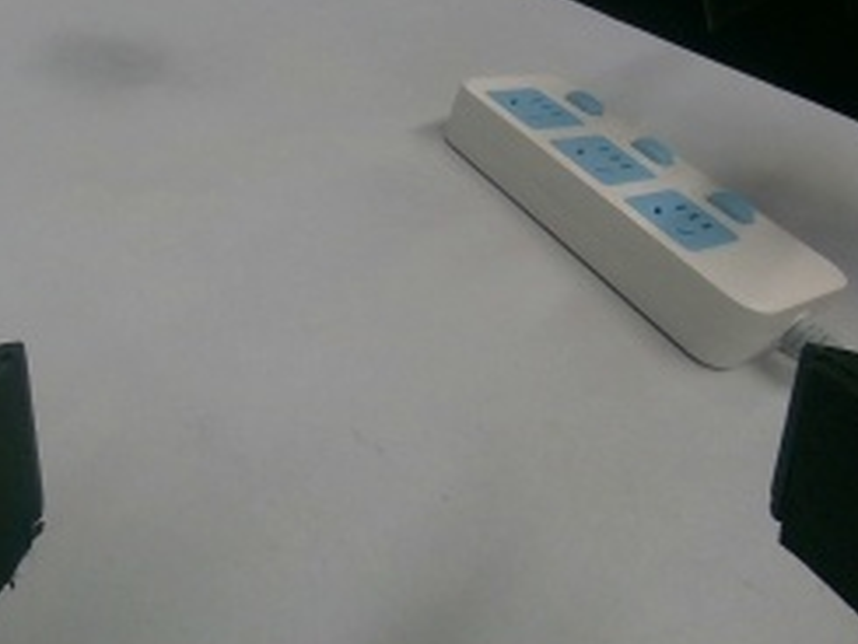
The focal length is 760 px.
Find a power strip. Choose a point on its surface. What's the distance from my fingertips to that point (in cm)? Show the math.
Where the fingertips would meet: pixel (401, 369), depth ≈ 11.4 cm
Power strip: pixel (719, 274), depth ≈ 26.2 cm
Ahead = object depth - fingertip depth = 26.2 - 11.4 = 14.8 cm
Right of the fingertips ≈ 12.3 cm
Down from the fingertips ≈ -2.3 cm
Distance = sqrt(ahead^2 + right^2 + down^2) = sqrt(14.8^2 + 12.3^2 + (-2.3)^2) = 19.4 cm
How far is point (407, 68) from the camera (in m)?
0.41
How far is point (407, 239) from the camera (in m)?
0.29
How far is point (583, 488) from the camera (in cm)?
21.7
